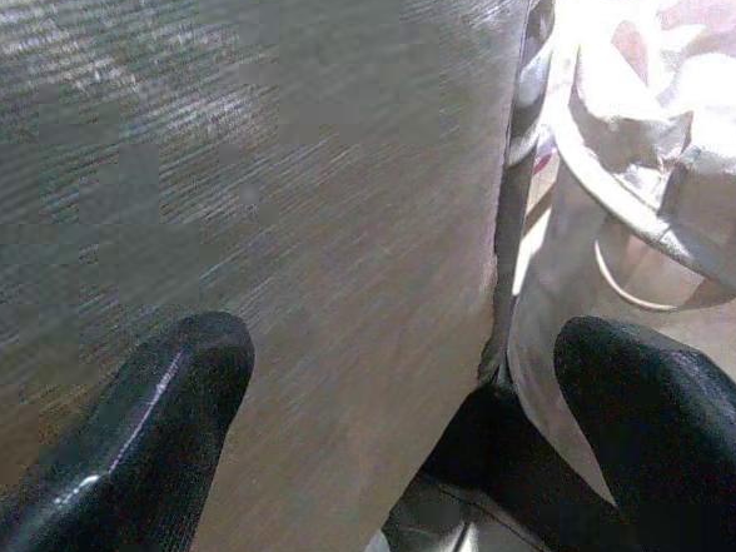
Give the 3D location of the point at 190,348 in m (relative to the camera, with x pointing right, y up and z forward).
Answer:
(-0.028, -0.012, 0.081)

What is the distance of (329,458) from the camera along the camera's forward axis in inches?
7.26

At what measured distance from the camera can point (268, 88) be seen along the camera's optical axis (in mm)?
101

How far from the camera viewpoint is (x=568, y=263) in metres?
0.390

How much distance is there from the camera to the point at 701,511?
0.206ft

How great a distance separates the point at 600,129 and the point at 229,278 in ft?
0.959

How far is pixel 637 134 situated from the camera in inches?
11.66

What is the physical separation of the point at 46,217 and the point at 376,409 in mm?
154

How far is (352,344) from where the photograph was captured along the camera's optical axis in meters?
0.168

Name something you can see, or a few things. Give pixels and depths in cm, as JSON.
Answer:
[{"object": "beige cloth", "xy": [233, 172], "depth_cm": 10.1}]

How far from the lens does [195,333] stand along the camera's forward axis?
8.6 centimetres

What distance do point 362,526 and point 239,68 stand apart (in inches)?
8.58

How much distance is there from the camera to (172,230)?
3.70 inches

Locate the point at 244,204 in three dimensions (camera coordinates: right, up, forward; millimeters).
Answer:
(-26, 15, 107)

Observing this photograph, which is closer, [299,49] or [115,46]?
[115,46]

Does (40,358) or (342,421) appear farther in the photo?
(342,421)

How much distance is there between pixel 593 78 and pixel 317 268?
0.968 feet

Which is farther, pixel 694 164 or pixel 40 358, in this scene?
pixel 694 164
